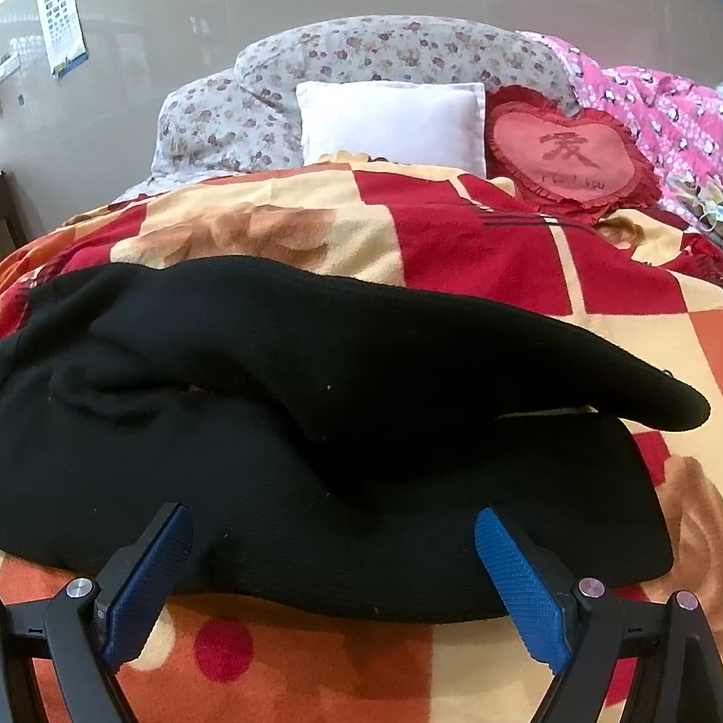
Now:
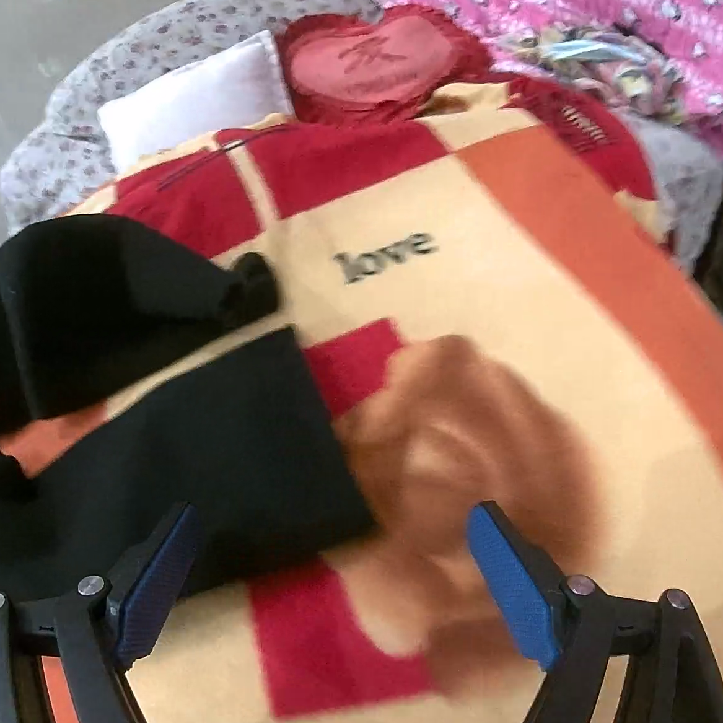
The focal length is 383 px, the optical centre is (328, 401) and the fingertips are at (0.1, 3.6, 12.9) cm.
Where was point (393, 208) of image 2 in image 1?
[654, 341]
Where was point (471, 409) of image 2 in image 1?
[704, 509]
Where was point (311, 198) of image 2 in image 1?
[607, 305]
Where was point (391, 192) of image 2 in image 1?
[654, 327]
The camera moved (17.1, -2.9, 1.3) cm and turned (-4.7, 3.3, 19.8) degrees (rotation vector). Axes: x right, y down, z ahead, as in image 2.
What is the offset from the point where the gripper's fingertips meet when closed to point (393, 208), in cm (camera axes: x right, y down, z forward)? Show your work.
Match in image 1: (654, 341)
Lens distortion: too large to triangulate
Depth ≈ 21.0 cm
Right of the camera ≈ 4.0 cm
Down from the camera ≈ -11.8 cm
From the fingertips = (right, down, depth) - fingertips = (4.0, -11.8, 21.0) - (0.1, 3.6, 12.9) = (3.9, -15.4, 8.1) cm
Between the fingers? no
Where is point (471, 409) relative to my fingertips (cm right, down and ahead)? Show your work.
Match in image 1: (704, 509)
Lens distortion: too large to triangulate
Depth ≈ 14.1 cm
Right of the camera ≈ 5.6 cm
Down from the camera ≈ 0.3 cm
From the fingertips = (right, down, depth) - fingertips = (5.6, 0.3, 14.1) - (0.1, 3.6, 12.9) = (5.5, -3.3, 1.2) cm
Between the fingers? no
